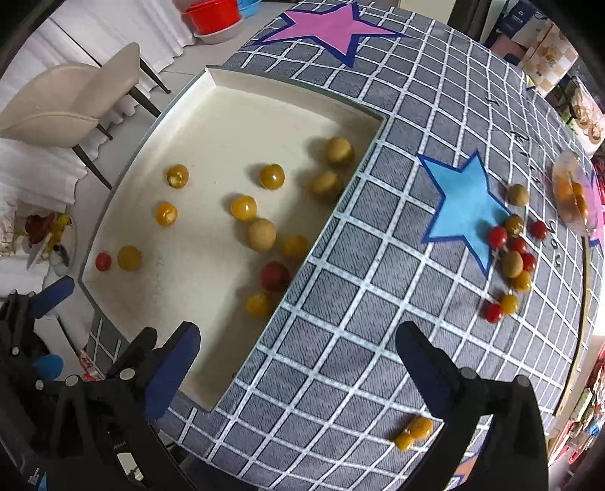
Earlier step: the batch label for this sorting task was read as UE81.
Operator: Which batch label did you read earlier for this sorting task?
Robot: UE81
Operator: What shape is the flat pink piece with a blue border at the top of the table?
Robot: A five-pointed star
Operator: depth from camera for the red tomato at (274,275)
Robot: about 6.7 inches
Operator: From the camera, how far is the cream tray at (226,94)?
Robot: about 8.4 inches
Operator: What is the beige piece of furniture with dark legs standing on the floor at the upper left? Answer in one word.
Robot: Chair
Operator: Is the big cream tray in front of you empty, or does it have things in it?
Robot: It has things in it
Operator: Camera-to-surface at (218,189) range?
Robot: about 7.8 inches
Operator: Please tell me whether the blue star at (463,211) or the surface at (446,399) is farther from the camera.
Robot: the blue star at (463,211)
